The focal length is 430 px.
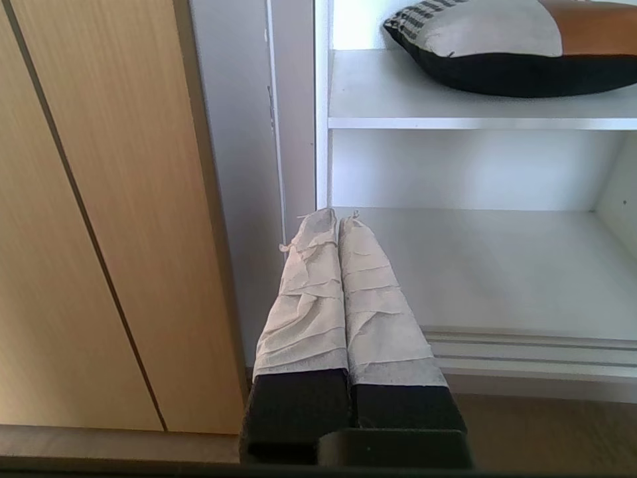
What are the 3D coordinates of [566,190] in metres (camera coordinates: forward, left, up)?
(1.141, -0.636, 0.125)

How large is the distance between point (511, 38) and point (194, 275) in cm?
56.8

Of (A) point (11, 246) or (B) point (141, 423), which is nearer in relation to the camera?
(A) point (11, 246)

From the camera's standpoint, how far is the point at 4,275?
1.640 feet

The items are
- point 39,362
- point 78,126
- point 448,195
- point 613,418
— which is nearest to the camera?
point 78,126

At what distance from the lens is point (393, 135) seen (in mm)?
1089

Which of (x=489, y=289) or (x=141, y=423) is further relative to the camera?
(x=489, y=289)

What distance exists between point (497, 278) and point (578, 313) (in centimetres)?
16.6

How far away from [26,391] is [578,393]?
95.3cm

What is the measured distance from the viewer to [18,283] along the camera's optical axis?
0.51m

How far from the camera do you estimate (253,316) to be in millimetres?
730

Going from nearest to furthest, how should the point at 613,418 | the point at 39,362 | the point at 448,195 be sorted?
the point at 39,362 < the point at 613,418 < the point at 448,195

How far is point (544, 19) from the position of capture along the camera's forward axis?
2.184ft

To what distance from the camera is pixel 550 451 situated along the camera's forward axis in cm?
74.2

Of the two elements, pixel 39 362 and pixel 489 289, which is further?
pixel 489 289

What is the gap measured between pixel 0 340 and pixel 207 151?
1.324ft

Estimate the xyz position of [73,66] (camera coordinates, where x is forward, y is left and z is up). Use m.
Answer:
(0.384, 0.226, 0.159)

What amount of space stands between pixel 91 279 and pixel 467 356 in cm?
67.3

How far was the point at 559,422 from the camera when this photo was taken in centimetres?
78.7

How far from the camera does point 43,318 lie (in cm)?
53.5

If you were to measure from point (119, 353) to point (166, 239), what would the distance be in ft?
0.67

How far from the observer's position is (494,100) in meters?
0.70

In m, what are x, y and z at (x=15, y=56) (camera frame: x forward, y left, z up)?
(0.376, 0.276, 0.166)
